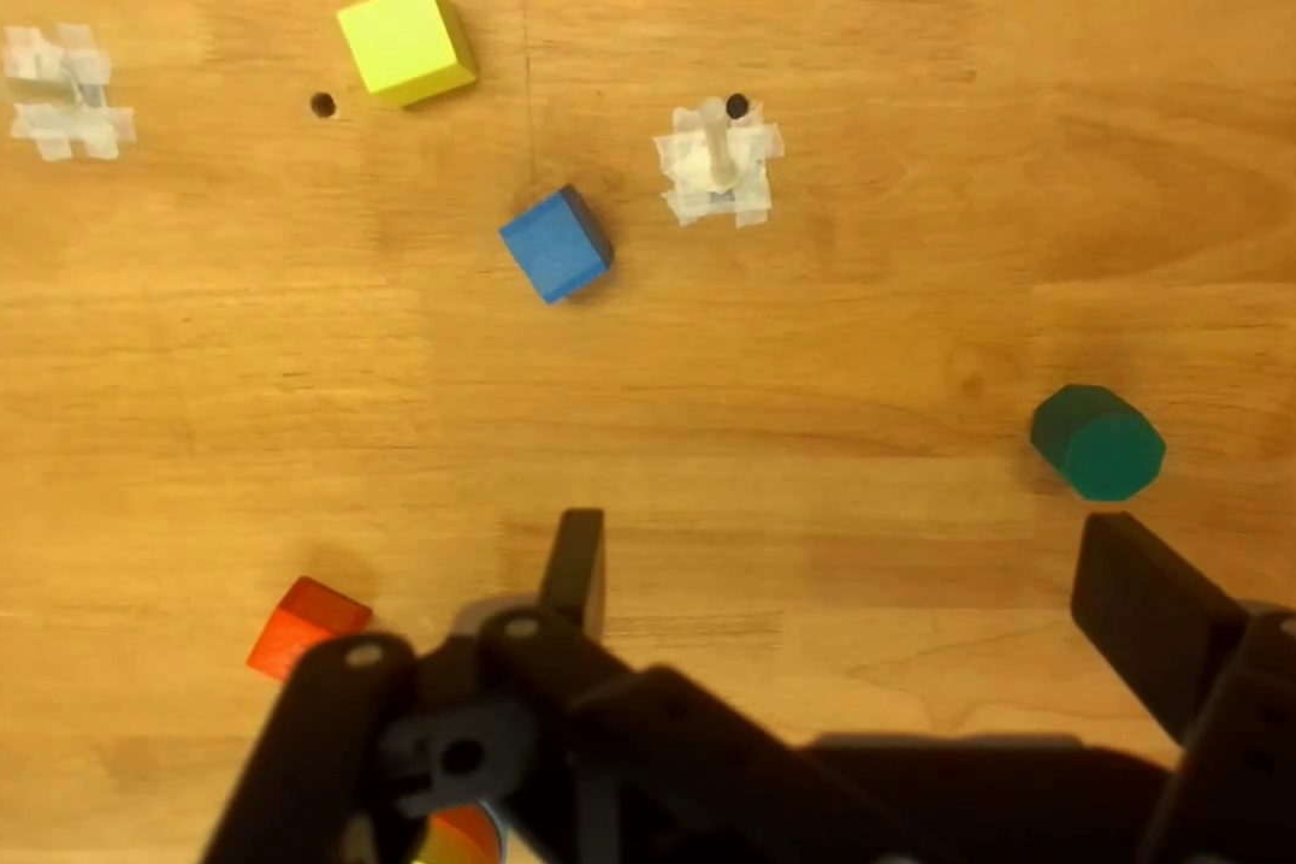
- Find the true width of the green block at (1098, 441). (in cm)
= 5.0
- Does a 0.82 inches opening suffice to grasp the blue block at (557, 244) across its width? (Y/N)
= N
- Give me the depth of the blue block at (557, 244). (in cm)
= 33.1
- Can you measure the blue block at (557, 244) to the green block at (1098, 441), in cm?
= 22.1
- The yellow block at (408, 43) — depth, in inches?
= 12.1
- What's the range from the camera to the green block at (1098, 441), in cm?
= 34.2
